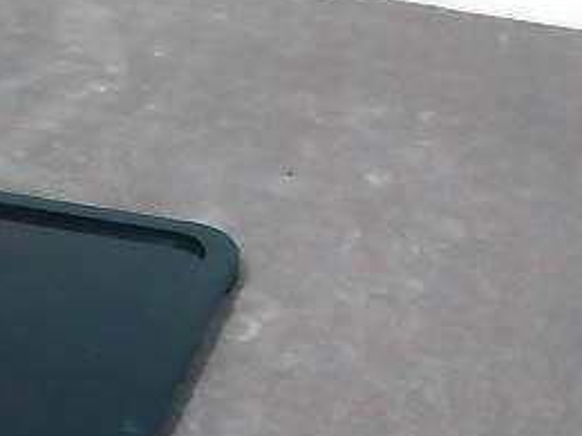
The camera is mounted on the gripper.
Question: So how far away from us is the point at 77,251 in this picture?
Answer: Seen from the camera, the point at 77,251 lies at a depth of 38.7 centimeters.

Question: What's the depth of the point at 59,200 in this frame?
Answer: In camera coordinates, the point at 59,200 has a depth of 42.7 centimeters.

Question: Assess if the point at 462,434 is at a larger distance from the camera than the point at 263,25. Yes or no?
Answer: no

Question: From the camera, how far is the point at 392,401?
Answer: Along the camera's viewing axis, the point at 392,401 is 32.8 centimeters out.

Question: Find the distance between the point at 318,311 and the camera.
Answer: In camera coordinates, the point at 318,311 has a depth of 37.0 centimeters.

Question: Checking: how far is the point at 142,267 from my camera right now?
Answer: From the lens, the point at 142,267 is about 38.1 centimeters away.

